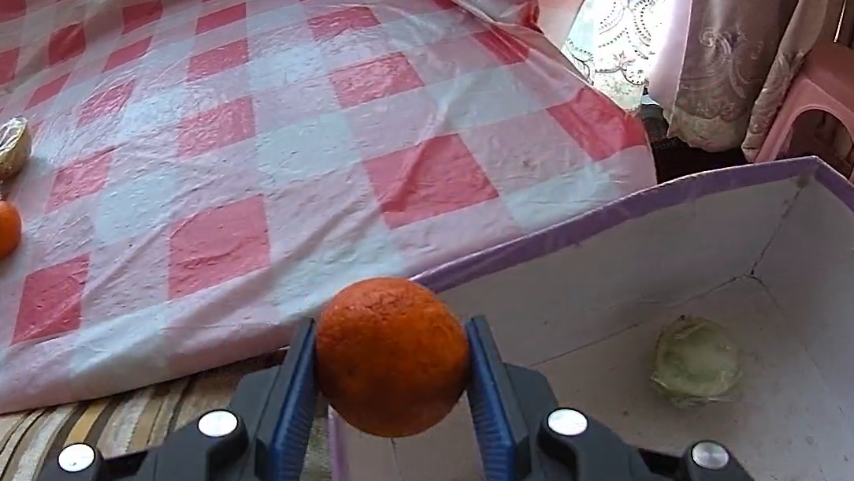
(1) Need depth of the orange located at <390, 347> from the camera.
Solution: 10.0 cm or so.
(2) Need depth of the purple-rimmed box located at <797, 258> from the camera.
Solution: 24.5 cm or so.
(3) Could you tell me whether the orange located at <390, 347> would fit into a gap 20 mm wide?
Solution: No
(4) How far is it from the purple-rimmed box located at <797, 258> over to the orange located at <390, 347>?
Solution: It comes to 31.1 cm.
